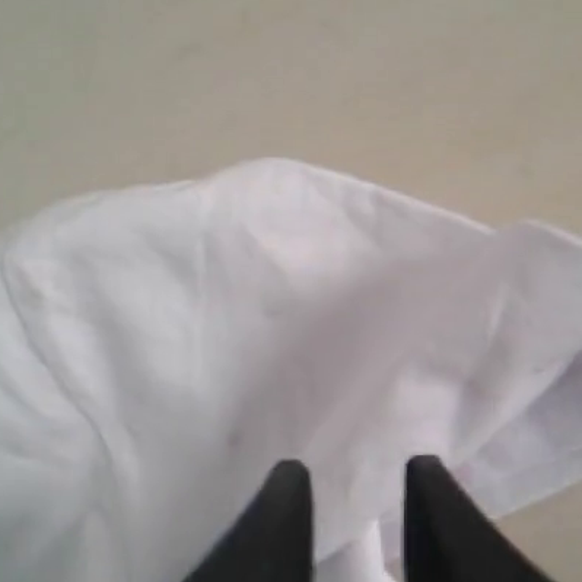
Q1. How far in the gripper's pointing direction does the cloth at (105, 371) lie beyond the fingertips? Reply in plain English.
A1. About 7.7 centimetres, forward only.

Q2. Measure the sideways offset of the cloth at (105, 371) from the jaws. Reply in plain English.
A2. It comes to 6.7 centimetres left.

